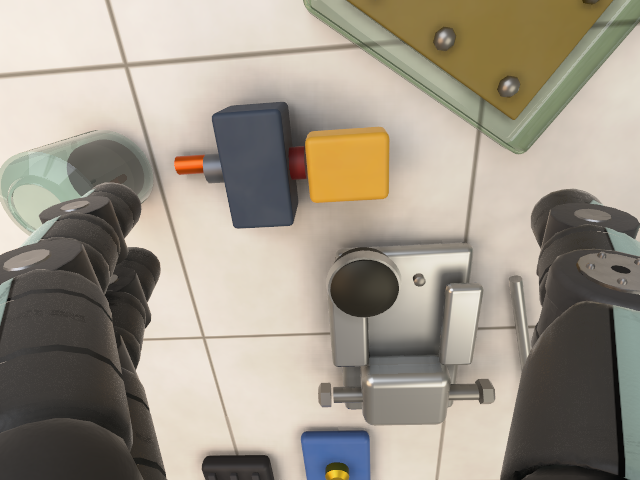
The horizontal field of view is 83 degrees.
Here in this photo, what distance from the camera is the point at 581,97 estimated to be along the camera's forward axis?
0.932ft

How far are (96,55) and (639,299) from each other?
0.35 metres

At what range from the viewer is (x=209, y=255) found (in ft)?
1.19

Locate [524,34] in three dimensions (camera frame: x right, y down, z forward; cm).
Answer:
(14.7, -14.8, 26.1)

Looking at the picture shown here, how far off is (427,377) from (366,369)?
0.06 meters

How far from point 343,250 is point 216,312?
16.0 centimetres

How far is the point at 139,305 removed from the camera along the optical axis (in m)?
0.13

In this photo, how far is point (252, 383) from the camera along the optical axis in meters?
0.44

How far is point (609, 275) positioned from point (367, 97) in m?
0.24

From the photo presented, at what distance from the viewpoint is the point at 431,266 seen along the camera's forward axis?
340 mm

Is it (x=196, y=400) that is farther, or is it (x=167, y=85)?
(x=196, y=400)

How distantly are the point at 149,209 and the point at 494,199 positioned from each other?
0.32 meters

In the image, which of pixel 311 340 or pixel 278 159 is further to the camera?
pixel 311 340

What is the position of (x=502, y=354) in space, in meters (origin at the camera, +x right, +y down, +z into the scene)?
(0.205, 0.129, 0.407)

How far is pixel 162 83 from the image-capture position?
0.29 m

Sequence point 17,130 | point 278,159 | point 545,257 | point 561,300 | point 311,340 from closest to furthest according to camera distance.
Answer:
point 561,300
point 545,257
point 278,159
point 17,130
point 311,340

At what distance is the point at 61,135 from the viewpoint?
312 millimetres

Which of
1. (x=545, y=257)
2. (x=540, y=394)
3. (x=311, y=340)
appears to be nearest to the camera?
(x=540, y=394)

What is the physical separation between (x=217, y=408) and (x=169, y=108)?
366mm

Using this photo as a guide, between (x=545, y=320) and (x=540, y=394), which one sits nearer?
(x=540, y=394)

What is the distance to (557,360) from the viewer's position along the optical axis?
2.68 inches

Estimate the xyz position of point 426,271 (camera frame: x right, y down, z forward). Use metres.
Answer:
(0.101, 0.030, 0.343)

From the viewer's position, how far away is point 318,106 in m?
0.29
